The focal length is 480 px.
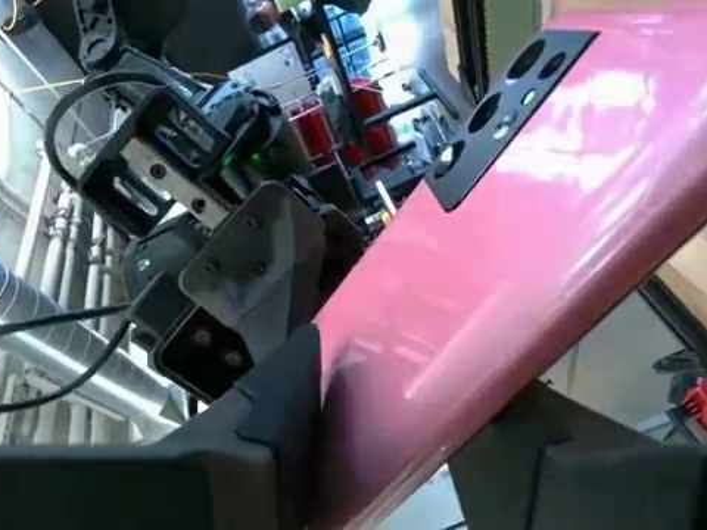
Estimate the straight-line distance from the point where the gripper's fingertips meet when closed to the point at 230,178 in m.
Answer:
0.111

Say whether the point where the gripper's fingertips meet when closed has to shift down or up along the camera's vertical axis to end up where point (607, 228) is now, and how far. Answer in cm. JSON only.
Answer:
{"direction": "up", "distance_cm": 2.5}

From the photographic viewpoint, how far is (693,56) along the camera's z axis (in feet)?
0.203

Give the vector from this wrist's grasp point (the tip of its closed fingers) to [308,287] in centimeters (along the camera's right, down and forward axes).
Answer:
(-2.0, -1.3, 4.3)

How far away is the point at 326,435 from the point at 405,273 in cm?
3.6

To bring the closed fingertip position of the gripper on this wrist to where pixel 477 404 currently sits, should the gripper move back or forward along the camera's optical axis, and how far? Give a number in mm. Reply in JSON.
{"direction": "back", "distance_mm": 40}

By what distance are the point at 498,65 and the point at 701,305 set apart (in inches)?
14.94

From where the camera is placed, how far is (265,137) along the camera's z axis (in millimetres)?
193

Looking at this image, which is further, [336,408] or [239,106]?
[239,106]

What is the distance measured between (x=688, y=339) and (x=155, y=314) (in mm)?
490

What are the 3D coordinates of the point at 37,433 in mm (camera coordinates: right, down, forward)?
(-1617, 863, 2355)

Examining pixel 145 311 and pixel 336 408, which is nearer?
pixel 336 408

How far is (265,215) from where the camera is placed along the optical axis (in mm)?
173

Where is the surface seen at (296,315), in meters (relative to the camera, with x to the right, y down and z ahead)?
(-0.017, 0.015, 0.145)

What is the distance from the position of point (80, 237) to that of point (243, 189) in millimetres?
3425

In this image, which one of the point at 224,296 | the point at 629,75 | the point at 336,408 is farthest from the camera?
the point at 224,296

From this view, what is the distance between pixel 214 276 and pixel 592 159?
13.9cm

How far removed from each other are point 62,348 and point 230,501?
101.87 inches

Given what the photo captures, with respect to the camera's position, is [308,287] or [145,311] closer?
[308,287]

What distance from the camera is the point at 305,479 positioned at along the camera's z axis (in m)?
0.087

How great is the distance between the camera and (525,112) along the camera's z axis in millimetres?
90

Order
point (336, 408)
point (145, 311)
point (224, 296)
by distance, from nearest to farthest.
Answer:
point (336, 408) < point (224, 296) < point (145, 311)

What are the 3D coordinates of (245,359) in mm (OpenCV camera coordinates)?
(-52, 46, 227)

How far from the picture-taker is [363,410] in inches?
3.39

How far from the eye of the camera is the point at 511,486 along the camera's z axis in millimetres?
70

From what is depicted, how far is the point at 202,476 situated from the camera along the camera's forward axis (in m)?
0.035

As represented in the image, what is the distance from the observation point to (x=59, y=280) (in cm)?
274.6
